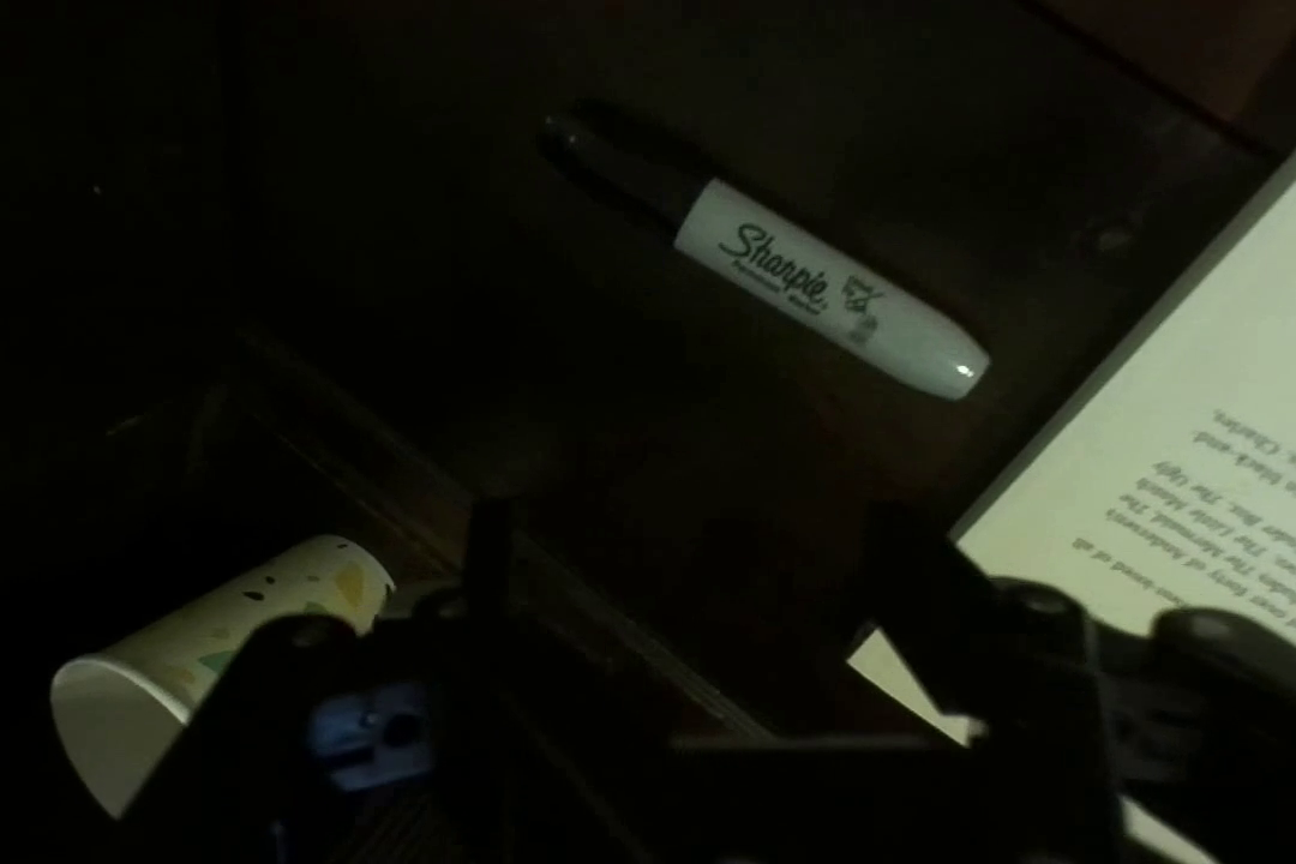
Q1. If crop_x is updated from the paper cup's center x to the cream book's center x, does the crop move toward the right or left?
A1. Right.

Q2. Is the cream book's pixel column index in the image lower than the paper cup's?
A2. No.

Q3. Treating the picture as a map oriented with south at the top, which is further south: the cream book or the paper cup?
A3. The cream book.

